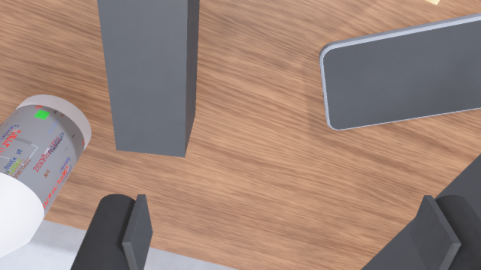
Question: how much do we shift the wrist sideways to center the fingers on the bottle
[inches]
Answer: 5.8 to the left

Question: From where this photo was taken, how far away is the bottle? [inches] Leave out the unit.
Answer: 9.6

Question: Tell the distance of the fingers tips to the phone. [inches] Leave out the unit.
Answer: 7.7

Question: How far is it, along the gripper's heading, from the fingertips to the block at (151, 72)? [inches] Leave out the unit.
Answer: 4.9

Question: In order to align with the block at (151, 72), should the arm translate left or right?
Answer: left

